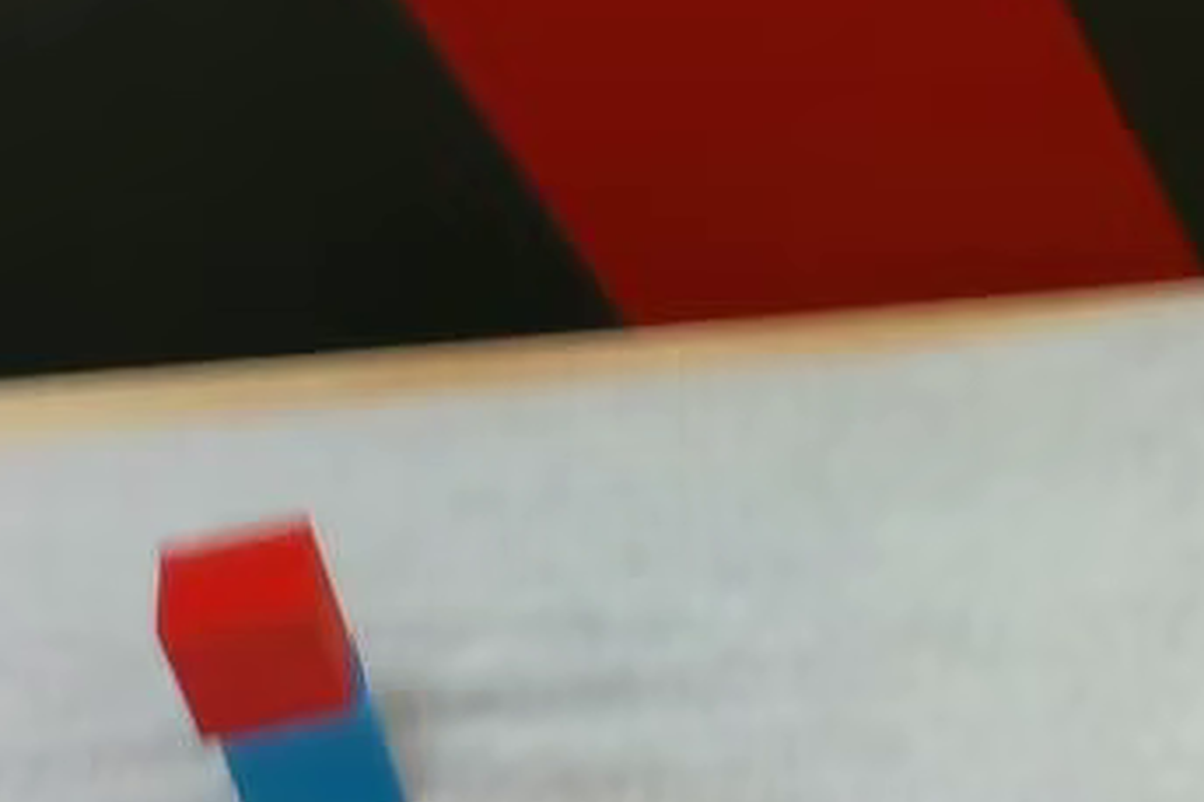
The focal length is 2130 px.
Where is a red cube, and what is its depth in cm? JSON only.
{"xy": [257, 642], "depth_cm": 53.5}
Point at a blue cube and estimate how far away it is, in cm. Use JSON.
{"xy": [309, 782], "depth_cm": 56.8}
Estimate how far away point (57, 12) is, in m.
1.01
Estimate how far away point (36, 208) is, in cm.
107.0
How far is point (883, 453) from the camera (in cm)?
71.5
